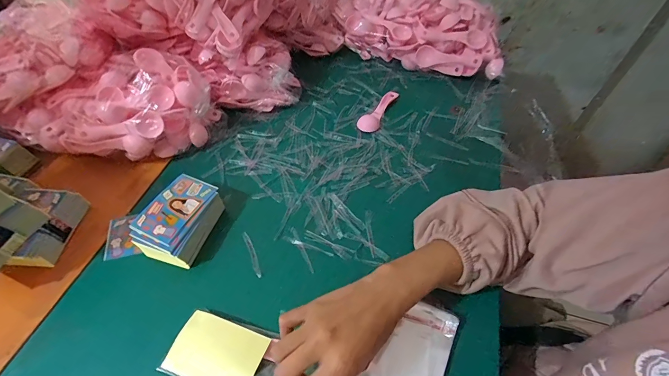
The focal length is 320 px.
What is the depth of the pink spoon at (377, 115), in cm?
54.8
